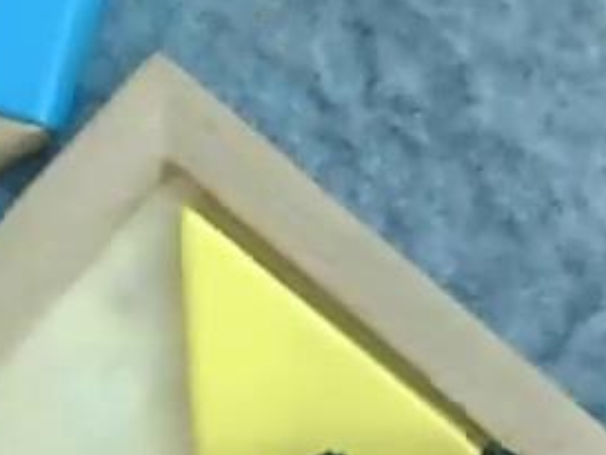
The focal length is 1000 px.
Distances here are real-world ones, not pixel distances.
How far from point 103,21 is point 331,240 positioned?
43mm

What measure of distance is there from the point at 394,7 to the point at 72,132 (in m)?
0.04

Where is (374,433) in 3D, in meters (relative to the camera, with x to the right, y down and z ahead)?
(0.009, 0.026, 0.125)

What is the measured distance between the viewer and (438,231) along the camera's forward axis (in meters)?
0.13

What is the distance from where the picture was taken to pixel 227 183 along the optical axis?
0.13 metres

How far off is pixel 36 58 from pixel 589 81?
2.81 inches

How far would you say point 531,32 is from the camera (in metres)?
0.14

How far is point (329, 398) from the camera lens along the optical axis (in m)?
0.12

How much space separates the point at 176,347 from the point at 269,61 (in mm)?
40

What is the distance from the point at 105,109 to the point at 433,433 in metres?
0.06

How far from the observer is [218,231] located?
128 millimetres

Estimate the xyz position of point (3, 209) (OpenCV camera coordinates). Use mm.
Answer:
(-39, -2, 137)

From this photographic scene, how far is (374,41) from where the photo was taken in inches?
5.37

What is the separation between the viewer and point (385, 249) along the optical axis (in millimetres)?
125

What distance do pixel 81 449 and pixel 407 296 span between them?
0.152 feet

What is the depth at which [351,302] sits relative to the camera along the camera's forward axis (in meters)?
0.12

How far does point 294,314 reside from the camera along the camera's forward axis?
126mm

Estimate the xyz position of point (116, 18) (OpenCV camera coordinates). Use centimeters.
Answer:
(-2.4, -2.7, 13.8)
